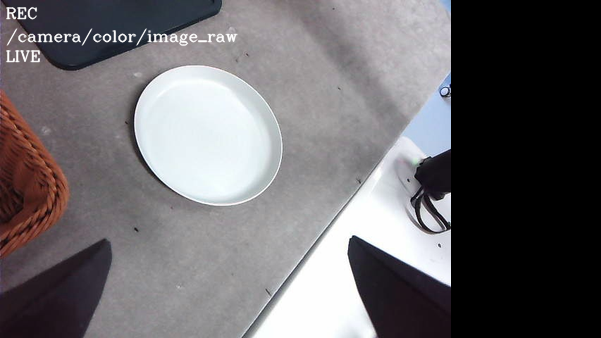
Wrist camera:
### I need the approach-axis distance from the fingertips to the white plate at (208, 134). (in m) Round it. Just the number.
0.28

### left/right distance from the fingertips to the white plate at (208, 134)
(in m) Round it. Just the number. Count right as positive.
-0.03

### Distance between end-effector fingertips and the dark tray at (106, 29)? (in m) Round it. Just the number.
0.37

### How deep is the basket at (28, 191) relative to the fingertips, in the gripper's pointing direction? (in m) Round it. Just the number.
0.14

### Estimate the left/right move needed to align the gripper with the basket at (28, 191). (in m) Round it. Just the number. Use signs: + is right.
-0.17

